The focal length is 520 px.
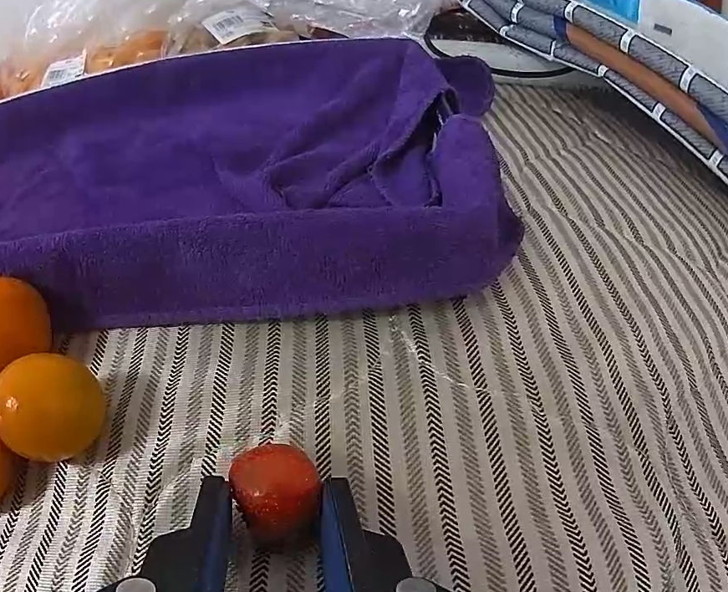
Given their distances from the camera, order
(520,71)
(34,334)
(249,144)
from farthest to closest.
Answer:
(520,71)
(249,144)
(34,334)

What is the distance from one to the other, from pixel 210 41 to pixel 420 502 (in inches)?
14.14

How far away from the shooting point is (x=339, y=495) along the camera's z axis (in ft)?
0.341

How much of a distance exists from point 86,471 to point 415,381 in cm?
10.2

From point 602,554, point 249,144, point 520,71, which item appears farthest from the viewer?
point 520,71

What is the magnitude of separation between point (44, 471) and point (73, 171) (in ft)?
0.623

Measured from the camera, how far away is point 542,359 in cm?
15.9

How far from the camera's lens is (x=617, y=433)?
13.8 centimetres

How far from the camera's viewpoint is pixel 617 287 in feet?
0.606

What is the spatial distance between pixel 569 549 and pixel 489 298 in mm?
92

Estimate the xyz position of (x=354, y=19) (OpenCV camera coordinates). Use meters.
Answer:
(0.001, -0.191, 0.321)

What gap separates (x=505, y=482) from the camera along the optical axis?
0.420 feet

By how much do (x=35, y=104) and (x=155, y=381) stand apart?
27.8 cm

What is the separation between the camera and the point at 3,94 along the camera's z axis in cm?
38.0

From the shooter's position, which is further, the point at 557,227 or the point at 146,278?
the point at 557,227

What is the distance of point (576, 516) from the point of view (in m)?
0.119

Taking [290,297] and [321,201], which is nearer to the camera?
[290,297]

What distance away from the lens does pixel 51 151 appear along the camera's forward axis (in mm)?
281

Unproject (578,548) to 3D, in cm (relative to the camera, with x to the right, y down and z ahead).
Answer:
(5.8, 6.1, 11.2)

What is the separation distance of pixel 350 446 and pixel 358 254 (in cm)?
5.7

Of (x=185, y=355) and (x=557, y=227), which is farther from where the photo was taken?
(x=557, y=227)

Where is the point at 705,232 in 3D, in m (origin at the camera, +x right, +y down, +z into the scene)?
(0.171, -0.037, 0.214)

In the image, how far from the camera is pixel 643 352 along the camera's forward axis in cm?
16.0
